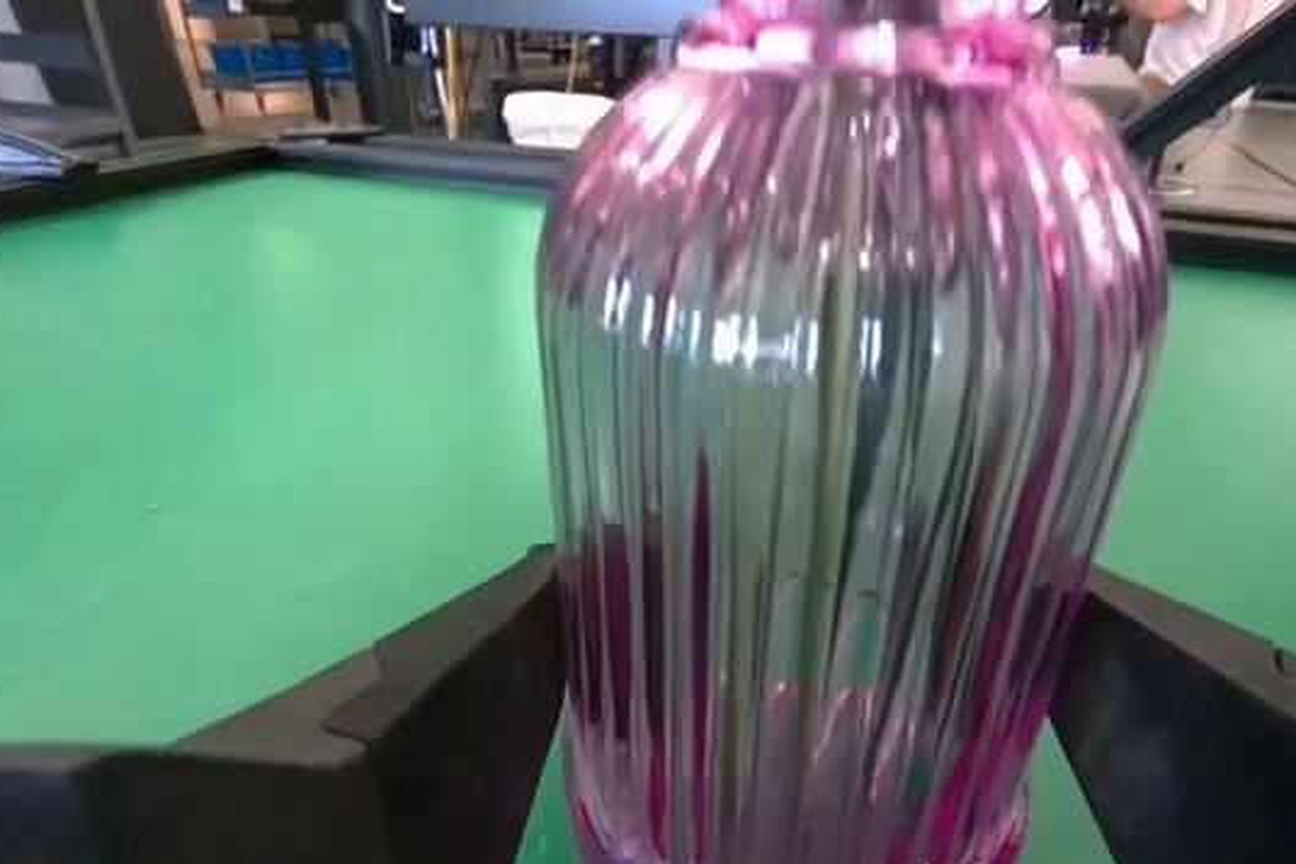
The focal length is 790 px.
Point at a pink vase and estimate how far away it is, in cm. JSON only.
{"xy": [853, 282], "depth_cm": 6.7}
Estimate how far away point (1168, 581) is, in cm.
17.4
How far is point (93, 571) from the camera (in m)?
0.16
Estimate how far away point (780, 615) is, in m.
0.08
